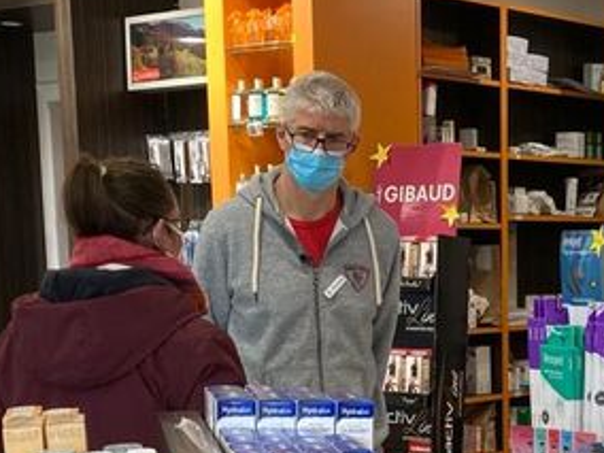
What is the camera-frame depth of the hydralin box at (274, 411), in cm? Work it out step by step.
Edge pixels: (262, 387), (262, 431)
Real size across the line of sight ≈ 7.4 cm
Apparent size = 431 - 387 = 44 px
Focal length ≈ 1150 px
Depth = focal length × real size / apparent size = 1150 × 7.4 / 44 = 193.4 cm
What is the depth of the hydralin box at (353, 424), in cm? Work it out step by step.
Edge pixels: (366, 399), (366, 448)
Real size across the line of sight ≈ 8.0 cm
Apparent size = 448 - 399 = 49 px
Depth = focal length × real size / apparent size = 1150 × 8.0 / 49 = 187.8 cm
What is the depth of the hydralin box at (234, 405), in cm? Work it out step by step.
Edge pixels: (205, 407), (257, 407)
Real size across the line of sight ≈ 8.6 cm
Apparent size = 257 - 205 = 52 px
Depth = focal length × real size / apparent size = 1150 × 8.6 / 52 = 190.2 cm
